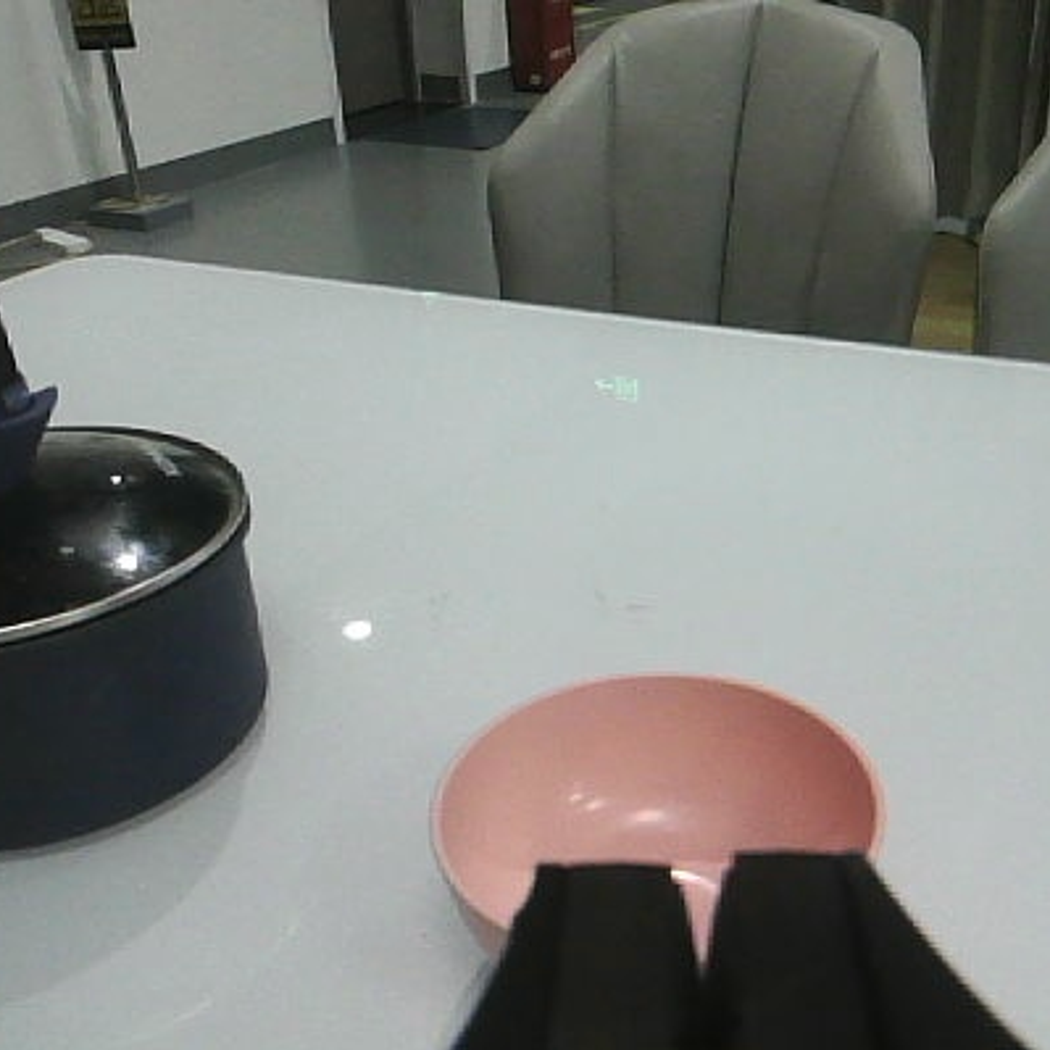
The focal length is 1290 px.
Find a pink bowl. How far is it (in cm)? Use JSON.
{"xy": [682, 775], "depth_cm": 43.9}
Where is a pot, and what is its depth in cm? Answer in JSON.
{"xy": [51, 651], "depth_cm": 41.5}
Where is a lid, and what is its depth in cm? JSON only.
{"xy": [119, 511], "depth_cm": 47.0}
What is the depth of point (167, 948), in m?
0.41
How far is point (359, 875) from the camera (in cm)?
44.1
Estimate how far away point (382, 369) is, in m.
0.86
